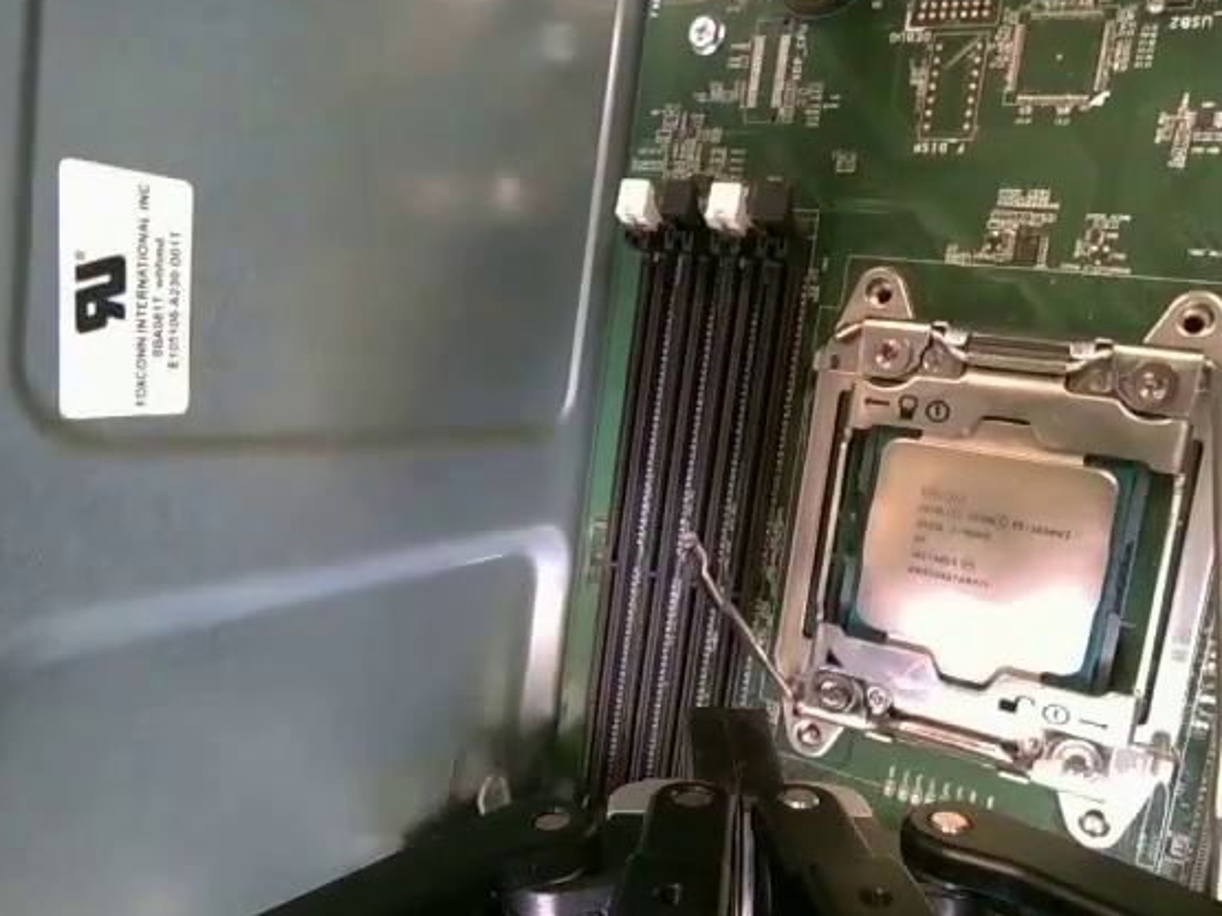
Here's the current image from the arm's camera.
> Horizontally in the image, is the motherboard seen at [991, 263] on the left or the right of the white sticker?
right
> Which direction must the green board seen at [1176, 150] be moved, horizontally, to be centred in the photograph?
left
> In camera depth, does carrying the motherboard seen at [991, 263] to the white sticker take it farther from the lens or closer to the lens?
closer
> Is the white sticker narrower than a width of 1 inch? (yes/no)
yes
